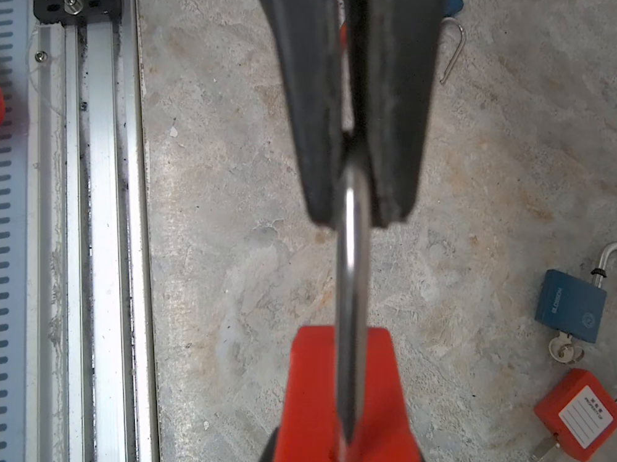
right or left: gripper position relative to the blue padlock in the photo?
Answer: left
Along the horizontal axis, does the gripper sit right of the key? Reply YES or NO.
Answer: NO
